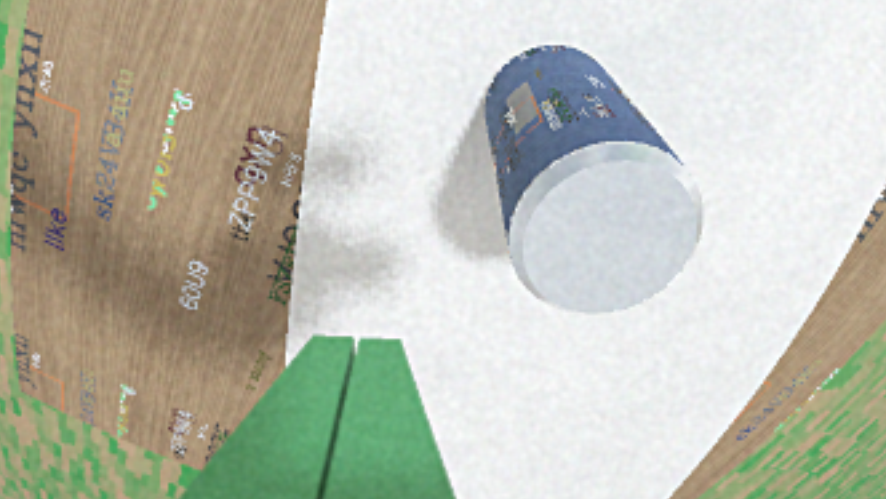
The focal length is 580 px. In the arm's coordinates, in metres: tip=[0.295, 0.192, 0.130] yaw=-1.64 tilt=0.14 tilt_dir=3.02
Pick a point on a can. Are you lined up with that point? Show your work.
Can: at (585, 185)
Where the gripper would land: (413, 35)
Error right in the image ≈ 0.056 m
Error up in the image ≈ -0.013 m
Image right, in the arm's axes = (cos(yaw), sin(yaw)) = (cos(-1.64), sin(-1.64)) = (-0.069, -0.998)
Image up, in the arm's axes = (-sin(yaw), cos(yaw)) = (0.998, -0.069)
Move = error right · image right + error up · image up = 0.056 · (-0.069, -0.998) + (-0.013) · (0.998, -0.069) = (-0.017, -0.055) m
New position = tip + move = (0.295, 0.192) + (-0.017, -0.055) = (0.278, 0.137) m
Length of the move = √((-0.017)² + (-0.055)²) = 0.058 m
Lined up (within 0.02 m)? 0.058 ≥ 0.02, so no
